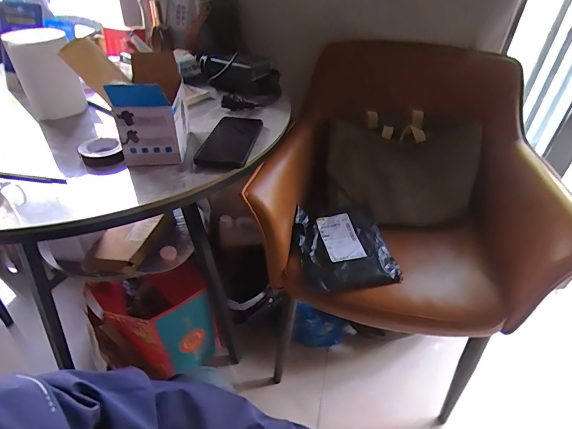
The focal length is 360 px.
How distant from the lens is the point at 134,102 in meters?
0.48

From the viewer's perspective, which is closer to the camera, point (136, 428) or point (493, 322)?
point (136, 428)

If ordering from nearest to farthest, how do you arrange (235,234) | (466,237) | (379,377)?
(466,237)
(379,377)
(235,234)

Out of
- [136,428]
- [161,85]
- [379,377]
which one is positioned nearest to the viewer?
[136,428]

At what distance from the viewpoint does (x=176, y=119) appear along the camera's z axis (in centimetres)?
49.1

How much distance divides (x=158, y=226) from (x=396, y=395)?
76.4 centimetres

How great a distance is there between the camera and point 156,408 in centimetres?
36.1

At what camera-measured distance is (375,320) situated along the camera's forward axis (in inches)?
27.15

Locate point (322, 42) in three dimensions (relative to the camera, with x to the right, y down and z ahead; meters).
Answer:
(0.085, -0.398, 0.827)

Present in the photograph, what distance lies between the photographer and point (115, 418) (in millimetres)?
333

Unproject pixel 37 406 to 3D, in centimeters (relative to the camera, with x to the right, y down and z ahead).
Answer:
(-19.2, 14.8, 27.5)

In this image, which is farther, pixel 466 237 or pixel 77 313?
pixel 77 313

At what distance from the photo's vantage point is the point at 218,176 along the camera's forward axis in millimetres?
507

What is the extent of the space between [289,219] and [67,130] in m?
0.44

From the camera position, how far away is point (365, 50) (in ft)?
2.93

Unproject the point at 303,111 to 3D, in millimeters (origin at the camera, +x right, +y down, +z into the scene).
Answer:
(40, -237, 820)

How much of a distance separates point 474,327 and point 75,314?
911mm

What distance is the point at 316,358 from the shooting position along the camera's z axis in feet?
3.41

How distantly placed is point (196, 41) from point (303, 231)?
481mm

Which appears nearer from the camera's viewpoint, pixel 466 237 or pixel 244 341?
pixel 466 237

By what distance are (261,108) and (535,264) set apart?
0.58m

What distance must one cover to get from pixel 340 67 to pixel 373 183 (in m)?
0.31

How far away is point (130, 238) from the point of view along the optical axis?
0.76 meters
